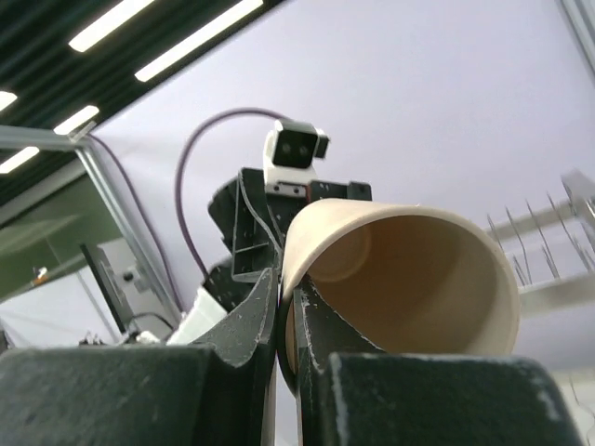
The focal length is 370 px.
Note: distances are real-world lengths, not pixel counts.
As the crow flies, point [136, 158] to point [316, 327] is 893 millimeters.
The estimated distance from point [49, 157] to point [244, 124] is 3521 millimeters.
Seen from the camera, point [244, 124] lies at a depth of 804 millimeters.
